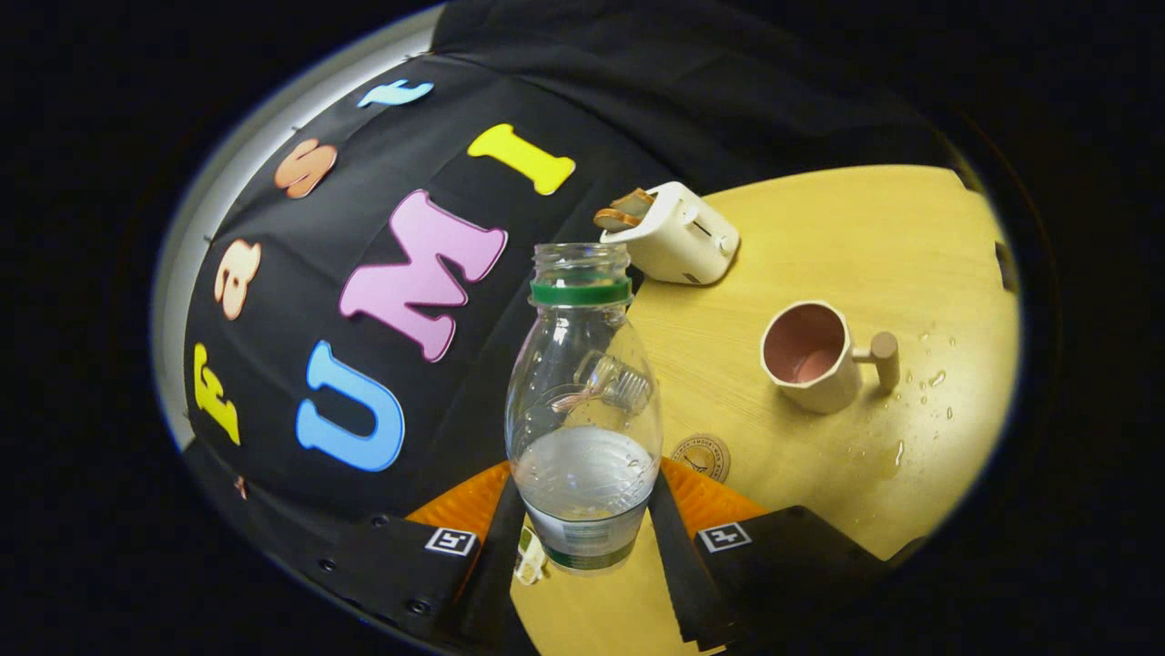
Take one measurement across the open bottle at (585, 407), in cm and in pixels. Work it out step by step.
True size ≈ 5.2 cm
Endpoints: (506, 407), (659, 407)
Apparent size = 659 - 506 = 153 px
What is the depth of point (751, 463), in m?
0.251
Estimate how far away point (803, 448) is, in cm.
21.1
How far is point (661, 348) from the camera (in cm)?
51.3
